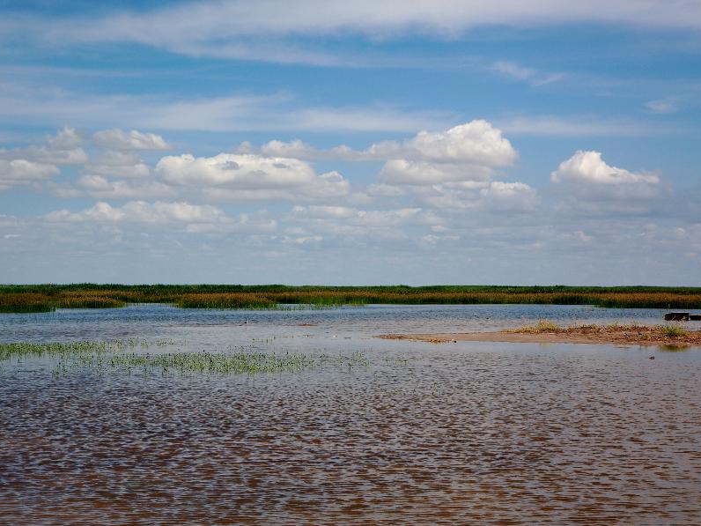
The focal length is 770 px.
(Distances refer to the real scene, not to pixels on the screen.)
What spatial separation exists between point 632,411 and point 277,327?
128 ft

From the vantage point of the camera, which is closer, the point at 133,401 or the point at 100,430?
the point at 100,430

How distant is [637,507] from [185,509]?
23.5 feet

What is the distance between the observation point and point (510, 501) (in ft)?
41.5

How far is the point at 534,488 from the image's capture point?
1344 centimetres

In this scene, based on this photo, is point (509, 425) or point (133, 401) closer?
point (509, 425)

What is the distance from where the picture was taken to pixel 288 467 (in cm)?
1494

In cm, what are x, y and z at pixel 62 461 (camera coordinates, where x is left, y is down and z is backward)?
(576, 397, -1551)

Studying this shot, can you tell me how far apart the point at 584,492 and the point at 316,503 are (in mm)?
4575

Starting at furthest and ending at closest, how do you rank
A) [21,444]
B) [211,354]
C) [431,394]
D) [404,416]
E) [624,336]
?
[624,336], [211,354], [431,394], [404,416], [21,444]

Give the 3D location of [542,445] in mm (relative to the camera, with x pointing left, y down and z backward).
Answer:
(-4174, 3974, -16809)

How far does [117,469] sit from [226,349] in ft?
82.0

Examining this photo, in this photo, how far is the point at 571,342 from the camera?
4332cm

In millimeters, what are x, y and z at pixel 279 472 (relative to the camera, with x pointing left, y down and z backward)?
(1336, 3951, -14561)

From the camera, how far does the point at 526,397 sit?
23.5m

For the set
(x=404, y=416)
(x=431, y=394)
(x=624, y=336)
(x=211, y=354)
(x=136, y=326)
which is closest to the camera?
(x=404, y=416)

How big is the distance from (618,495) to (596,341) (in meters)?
31.7

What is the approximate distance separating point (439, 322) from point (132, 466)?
52015 millimetres

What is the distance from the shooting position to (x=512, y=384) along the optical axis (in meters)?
26.3

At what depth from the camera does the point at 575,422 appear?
63.8 feet

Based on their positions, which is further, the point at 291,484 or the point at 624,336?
the point at 624,336

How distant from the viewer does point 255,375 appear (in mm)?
29173

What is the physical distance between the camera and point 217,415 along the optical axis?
812 inches
